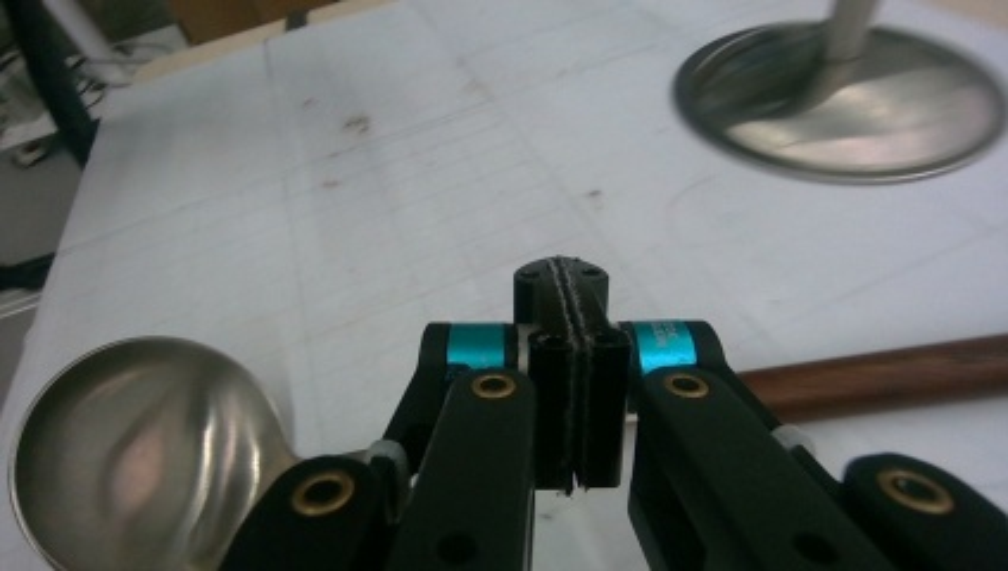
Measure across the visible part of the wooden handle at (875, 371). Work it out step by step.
Actual span ≈ 1.5 cm
Edge pixels: (873, 352), (881, 406)
Apparent span = √((881 − 873)² + (406 − 352)²) = 55 px
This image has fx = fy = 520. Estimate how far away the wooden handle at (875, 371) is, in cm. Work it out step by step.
Distance from the camera = focal length × actual span / apparent span = 520 × 1.5 / 55 = 14.2 cm
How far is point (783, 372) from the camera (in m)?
0.147
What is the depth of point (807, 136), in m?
0.231
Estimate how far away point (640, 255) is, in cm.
20.5
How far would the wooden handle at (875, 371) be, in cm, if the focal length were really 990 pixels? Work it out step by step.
Distance from the camera = focal length × actual span / apparent span = 990 × 1.5 / 55 = 27.0 cm
